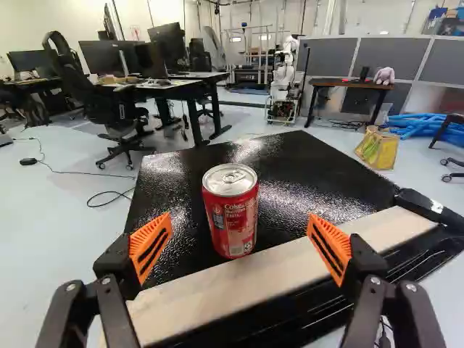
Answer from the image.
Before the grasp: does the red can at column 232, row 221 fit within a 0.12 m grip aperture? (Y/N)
Y.

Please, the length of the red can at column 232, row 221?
Around 11.5 cm, longest side.

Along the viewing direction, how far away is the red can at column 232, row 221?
16.9 cm or so.

